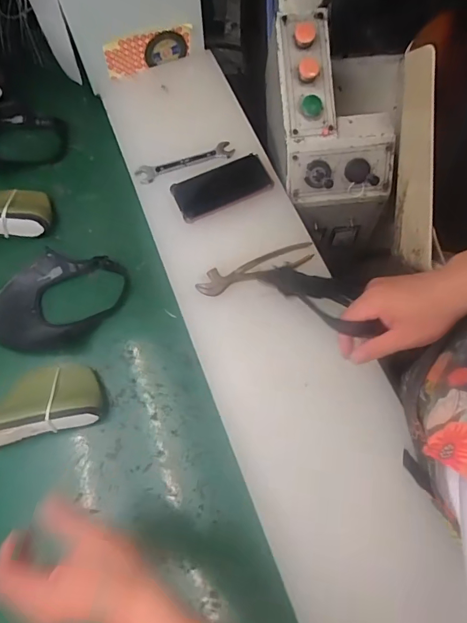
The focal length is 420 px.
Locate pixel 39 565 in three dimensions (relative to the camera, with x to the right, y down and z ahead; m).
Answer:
(-0.169, 0.222, 0.367)

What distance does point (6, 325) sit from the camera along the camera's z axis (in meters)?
0.681

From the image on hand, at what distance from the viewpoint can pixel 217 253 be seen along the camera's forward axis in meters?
0.689

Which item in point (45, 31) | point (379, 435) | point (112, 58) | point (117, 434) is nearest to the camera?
point (379, 435)

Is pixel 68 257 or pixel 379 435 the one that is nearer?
pixel 379 435

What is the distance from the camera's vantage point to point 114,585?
0.374 m

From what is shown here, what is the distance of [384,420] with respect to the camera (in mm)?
568

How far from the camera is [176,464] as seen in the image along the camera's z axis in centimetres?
61.6

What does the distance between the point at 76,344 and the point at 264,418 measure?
1.061ft

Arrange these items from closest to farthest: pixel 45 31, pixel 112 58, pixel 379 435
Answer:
1. pixel 379 435
2. pixel 45 31
3. pixel 112 58

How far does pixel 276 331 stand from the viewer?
2.081 feet

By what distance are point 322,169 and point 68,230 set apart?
46.4 centimetres

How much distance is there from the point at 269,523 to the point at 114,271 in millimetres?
461

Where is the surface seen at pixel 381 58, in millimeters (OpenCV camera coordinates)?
(315, -539, 909)

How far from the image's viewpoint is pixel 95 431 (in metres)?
0.638

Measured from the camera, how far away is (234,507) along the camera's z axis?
23.57 inches

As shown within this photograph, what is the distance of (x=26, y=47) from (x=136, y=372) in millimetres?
598

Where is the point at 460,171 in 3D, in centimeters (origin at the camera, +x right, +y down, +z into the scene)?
(43.3, -26.8, 81.5)

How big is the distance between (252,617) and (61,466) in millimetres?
338

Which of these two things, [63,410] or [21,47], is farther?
[21,47]

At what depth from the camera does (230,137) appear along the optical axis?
762mm

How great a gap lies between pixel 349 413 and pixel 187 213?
0.400 m

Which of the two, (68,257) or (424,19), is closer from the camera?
(68,257)
